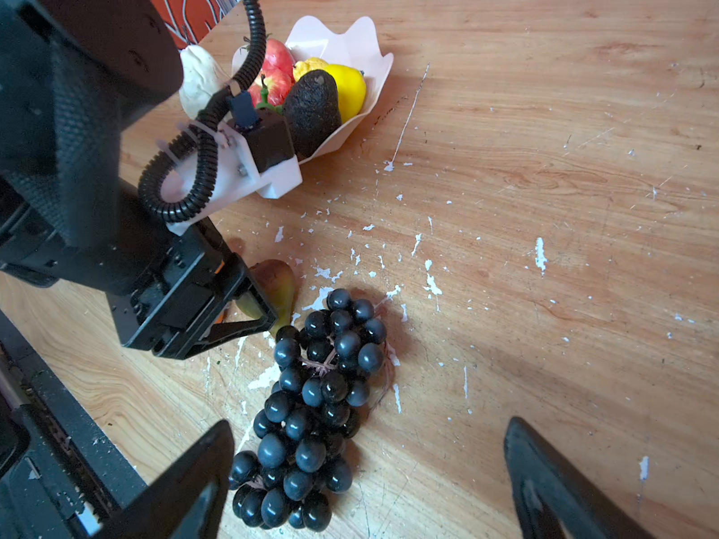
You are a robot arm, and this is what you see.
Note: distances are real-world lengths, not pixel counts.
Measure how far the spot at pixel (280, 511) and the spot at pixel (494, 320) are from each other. 188 millimeters
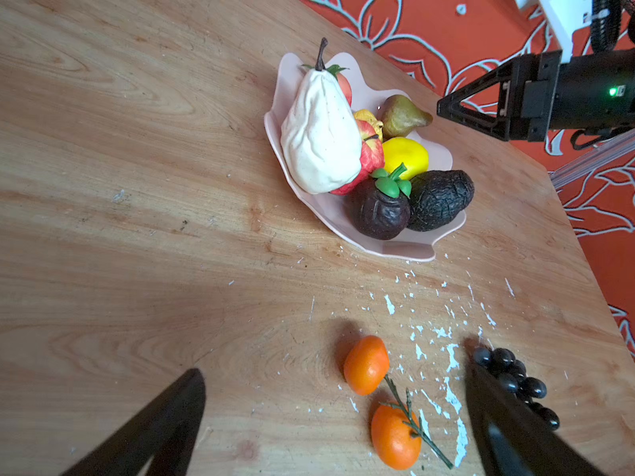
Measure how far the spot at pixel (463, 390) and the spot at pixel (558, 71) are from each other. 302 millimeters
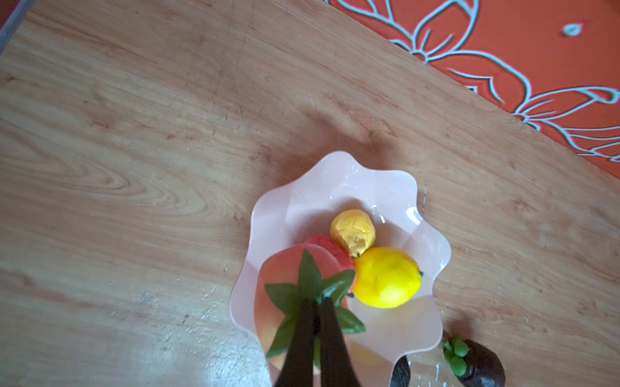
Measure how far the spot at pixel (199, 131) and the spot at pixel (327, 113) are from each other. 174 millimeters
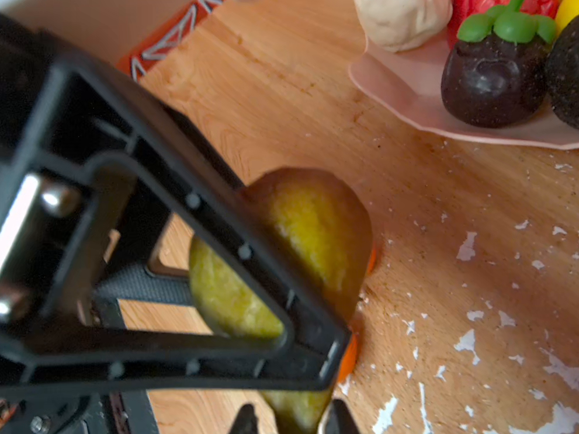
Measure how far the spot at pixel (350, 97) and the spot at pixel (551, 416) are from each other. 262 millimeters
